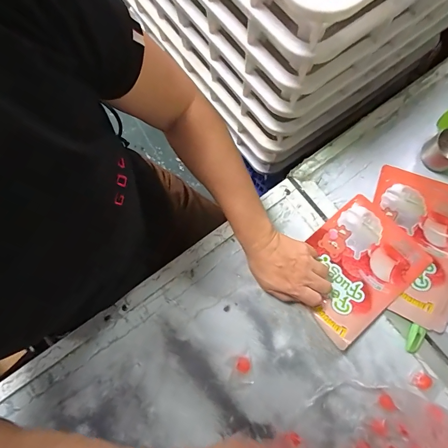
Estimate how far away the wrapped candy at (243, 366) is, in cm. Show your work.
Edge pixels: (243, 356), (243, 374)
True size: about 2.7 cm
Size in the image = 374 - 356 = 18 px
Focal length: about 310 px
Distance = focal length * true size / size in the image = 310 * 2.7 / 18 = 46.5 cm
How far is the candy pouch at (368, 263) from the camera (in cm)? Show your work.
Edge pixels: (320, 327), (412, 237)
True size: about 20.5 cm
Size in the image = sqrt((412 - 320)^2 + (327 - 237)^2) = 129 px
Distance = focal length * true size / size in the image = 310 * 20.5 / 129 = 49.3 cm
